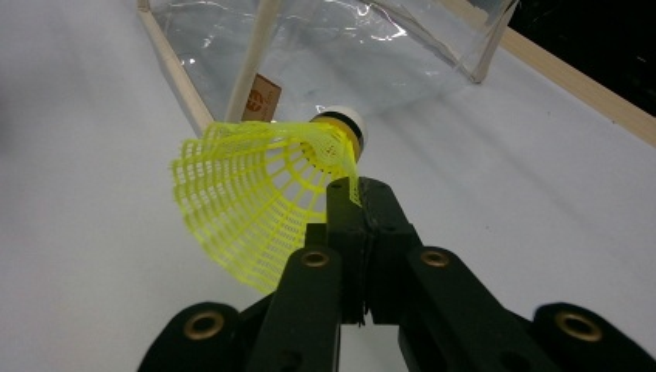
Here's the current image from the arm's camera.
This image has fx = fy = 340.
The spot at <70, 355> sits 141 mm from the camera.
From where the picture was taken, the spot at <365, 75> is about 292 mm away.
Relative to the camera, the spot at <475, 25> sits at a depth of 375 mm.
Of the spot at <542, 24> and the spot at <475, 245>, the camera is closer to the spot at <475, 245>.
The depth of the spot at <644, 135> is 323 mm.
In this image, the depth of the spot at <605, 112> is roughly 340 mm.
